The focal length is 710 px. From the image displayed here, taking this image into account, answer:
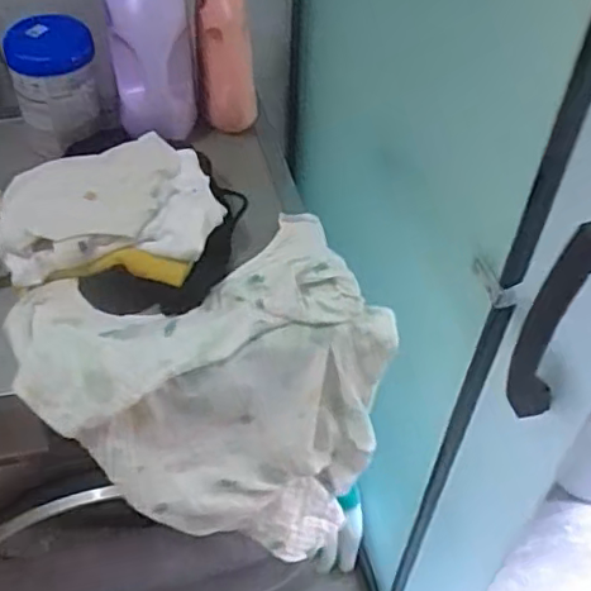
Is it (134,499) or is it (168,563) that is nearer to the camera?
(134,499)

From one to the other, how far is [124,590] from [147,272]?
0.689m

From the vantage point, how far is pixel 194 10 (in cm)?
100.1

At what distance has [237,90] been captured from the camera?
1.112 metres

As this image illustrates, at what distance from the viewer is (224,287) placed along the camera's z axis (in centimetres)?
90.3

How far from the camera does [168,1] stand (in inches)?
39.11

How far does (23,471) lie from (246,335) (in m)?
0.331

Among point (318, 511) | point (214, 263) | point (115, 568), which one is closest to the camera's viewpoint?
point (214, 263)

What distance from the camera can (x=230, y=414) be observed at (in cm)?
88.6

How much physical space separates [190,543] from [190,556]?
0.075 feet

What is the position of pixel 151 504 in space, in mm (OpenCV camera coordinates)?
(-180, 258, 904)

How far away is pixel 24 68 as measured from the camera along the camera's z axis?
3.303 feet

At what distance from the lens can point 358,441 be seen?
0.956m

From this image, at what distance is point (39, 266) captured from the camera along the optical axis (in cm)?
88.3

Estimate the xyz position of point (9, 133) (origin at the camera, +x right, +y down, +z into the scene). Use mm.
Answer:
(-472, -267, 1139)

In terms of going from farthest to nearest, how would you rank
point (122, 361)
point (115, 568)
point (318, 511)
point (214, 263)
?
point (115, 568) > point (318, 511) > point (214, 263) > point (122, 361)

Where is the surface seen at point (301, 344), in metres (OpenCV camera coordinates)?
(0.007, 0.059, 0.872)

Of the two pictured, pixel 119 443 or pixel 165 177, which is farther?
pixel 165 177

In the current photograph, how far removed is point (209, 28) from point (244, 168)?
25.4cm

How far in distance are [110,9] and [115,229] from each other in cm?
34.8

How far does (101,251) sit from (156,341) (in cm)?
13.8

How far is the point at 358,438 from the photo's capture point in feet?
3.131

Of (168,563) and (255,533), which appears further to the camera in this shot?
(168,563)
